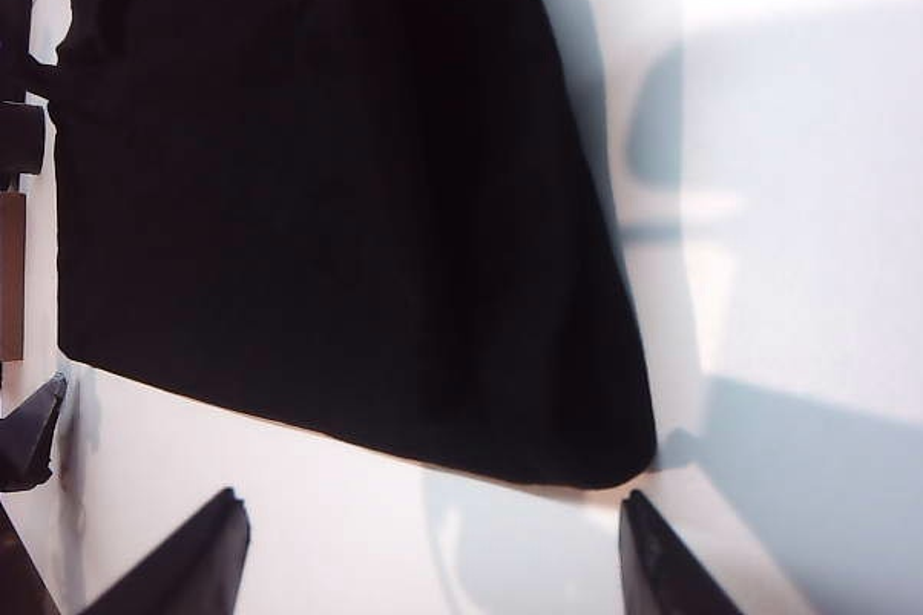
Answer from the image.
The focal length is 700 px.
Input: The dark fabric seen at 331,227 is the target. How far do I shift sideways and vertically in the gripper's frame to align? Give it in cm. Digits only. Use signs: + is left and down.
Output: [4.6, 2.8]
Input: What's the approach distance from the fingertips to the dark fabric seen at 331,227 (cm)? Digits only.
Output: 12.5
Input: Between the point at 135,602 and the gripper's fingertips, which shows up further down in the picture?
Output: the point at 135,602
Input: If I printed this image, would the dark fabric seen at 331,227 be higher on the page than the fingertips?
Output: yes
